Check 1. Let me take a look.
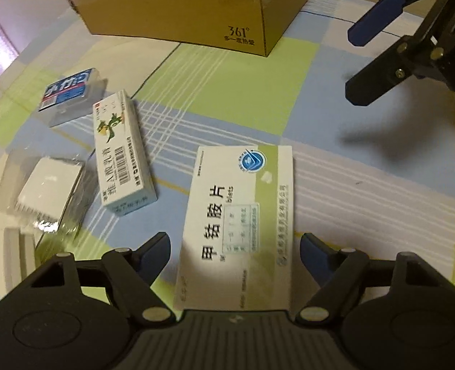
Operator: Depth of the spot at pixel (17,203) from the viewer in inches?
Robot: 7.5 in.
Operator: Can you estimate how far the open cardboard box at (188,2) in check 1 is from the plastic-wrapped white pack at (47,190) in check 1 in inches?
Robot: 9.5 in.
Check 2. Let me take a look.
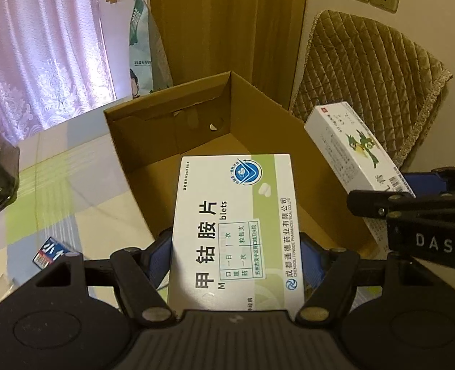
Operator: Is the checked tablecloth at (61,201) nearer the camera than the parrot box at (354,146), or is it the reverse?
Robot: The parrot box.
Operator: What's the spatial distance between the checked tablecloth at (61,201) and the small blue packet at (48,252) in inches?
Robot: 4.6 in.
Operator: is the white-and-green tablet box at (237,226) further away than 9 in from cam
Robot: No.
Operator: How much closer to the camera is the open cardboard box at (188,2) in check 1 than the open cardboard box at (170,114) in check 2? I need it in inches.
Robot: 5.9 in.
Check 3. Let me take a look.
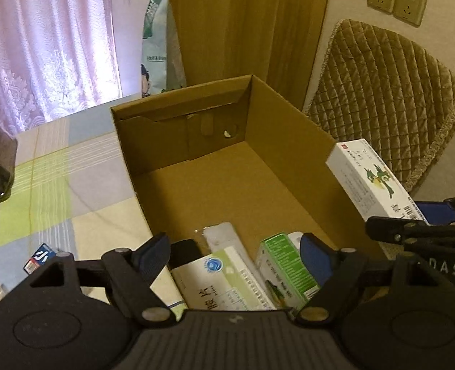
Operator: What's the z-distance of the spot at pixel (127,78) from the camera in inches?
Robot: 43.2 in.
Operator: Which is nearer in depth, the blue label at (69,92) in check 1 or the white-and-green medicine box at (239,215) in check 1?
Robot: The white-and-green medicine box.
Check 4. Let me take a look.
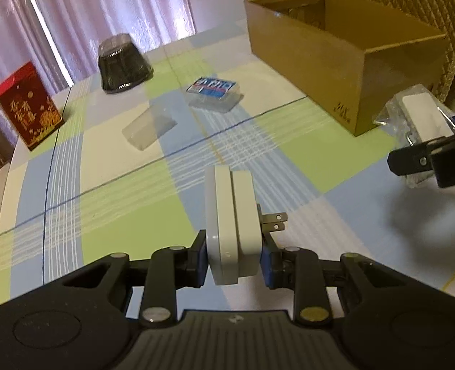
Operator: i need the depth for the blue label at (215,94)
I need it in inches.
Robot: 16.2 in.
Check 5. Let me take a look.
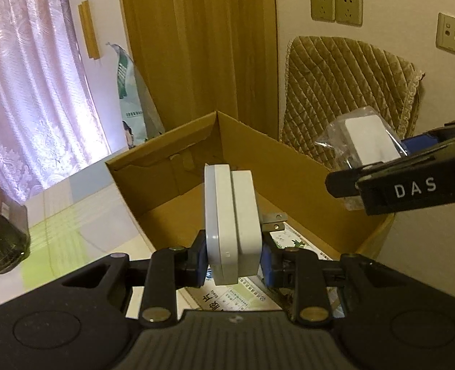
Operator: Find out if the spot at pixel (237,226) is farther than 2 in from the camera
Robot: Yes.
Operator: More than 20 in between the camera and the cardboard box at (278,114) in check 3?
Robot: No.
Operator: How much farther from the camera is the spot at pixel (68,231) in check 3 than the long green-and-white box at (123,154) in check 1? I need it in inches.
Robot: 4.5 in.
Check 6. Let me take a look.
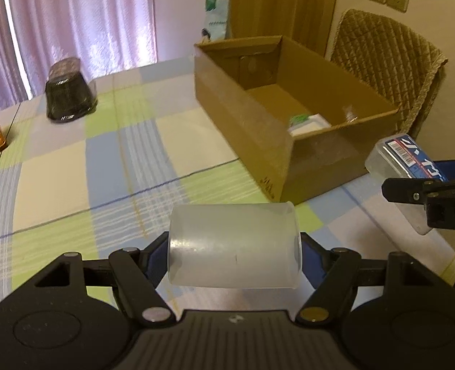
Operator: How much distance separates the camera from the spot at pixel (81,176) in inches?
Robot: 16.0 in.
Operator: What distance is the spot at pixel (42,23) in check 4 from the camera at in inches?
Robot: 39.3 in.
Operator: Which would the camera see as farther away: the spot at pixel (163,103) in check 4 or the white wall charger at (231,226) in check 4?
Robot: The spot at pixel (163,103) in check 4.
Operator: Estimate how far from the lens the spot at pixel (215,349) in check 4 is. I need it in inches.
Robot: 2.0 in.
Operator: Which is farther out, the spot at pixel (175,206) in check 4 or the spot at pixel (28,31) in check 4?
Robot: The spot at pixel (28,31) in check 4.
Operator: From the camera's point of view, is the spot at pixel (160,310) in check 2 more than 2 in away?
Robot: Yes.
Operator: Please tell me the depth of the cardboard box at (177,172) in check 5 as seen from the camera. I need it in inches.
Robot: 18.3 in.
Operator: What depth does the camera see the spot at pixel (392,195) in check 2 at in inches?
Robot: 5.6 in.
